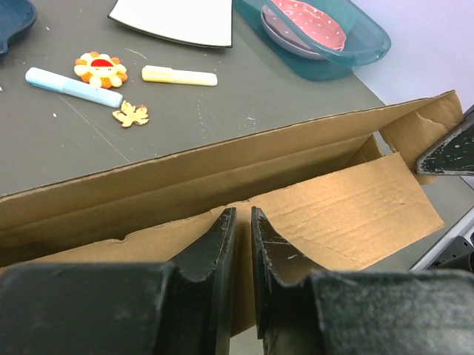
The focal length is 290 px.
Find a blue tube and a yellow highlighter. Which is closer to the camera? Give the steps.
Blue tube: pixel (40, 78), depth ≈ 37.1 cm
Yellow highlighter: pixel (157, 74), depth ≈ 44.2 cm
Depths: 37.1 < 44.2
Answer: blue tube
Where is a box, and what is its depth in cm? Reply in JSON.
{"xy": [349, 205], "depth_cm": 18.2}
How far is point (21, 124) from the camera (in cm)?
34.5
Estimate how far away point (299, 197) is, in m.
0.17
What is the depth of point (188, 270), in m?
0.07
